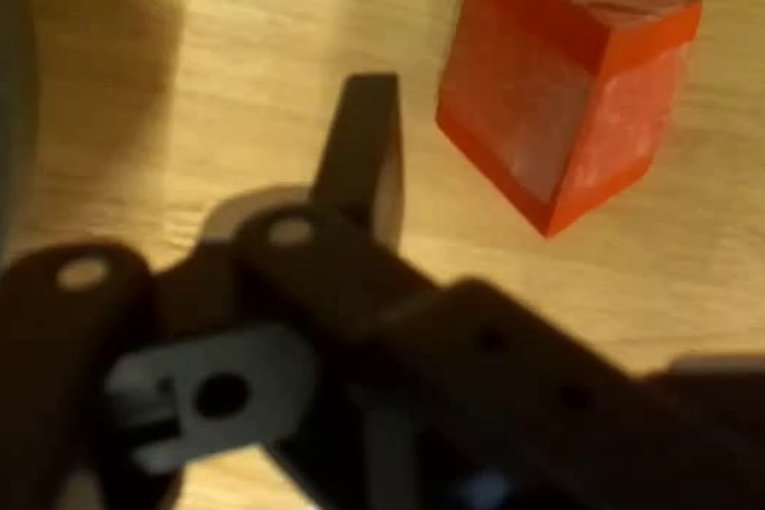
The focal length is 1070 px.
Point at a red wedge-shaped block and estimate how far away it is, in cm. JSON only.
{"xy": [566, 87], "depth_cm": 18.8}
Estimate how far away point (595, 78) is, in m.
0.183
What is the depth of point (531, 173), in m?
0.196
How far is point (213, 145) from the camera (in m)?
0.230
